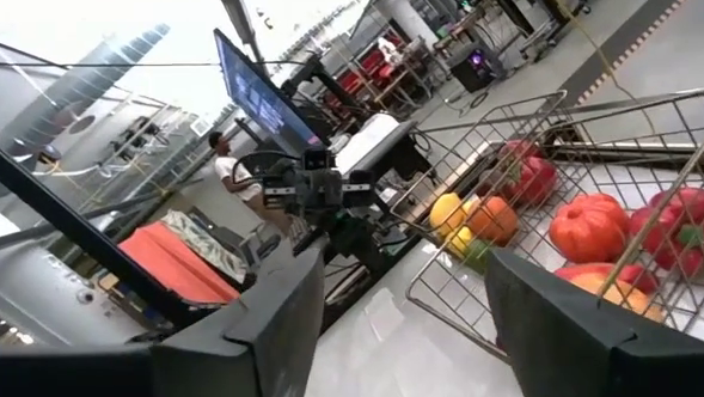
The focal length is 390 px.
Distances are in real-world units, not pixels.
[INFO] the point at (657,360) → the point at (519,38) length: 4.8m
[INFO] the point at (258,313) → the point at (406,42) length: 5.1m
[INFO] the point at (18,30) → the point at (276,283) length: 4.4m
[INFO] the point at (406,42) z distance from camera: 4.7m
[INFO] viewer distance to the point at (653,22): 2.8m
[INFO] lens-to-point at (18,30) distance: 3.2m
[INFO] depth at the point at (519,38): 4.2m
[INFO] farther of the point at (258,313) and the point at (657,360): the point at (258,313)
